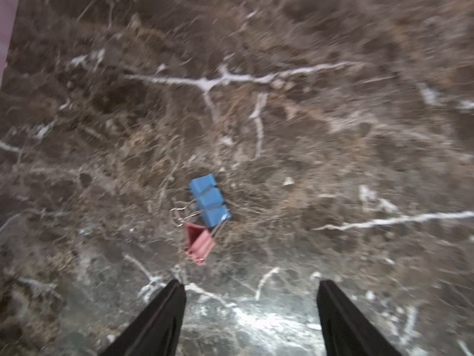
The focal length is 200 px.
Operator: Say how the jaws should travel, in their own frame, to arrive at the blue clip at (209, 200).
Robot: left by 45 millimeters, down by 30 millimeters, forward by 119 millimeters
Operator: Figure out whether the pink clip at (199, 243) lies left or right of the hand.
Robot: left
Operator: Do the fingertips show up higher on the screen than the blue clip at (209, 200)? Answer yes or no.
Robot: no
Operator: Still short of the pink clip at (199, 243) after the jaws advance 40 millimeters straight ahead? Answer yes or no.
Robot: yes
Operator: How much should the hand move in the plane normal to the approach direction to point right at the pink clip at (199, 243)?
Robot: left by 48 millimeters, down by 48 millimeters
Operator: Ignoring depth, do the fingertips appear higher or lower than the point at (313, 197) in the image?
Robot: lower
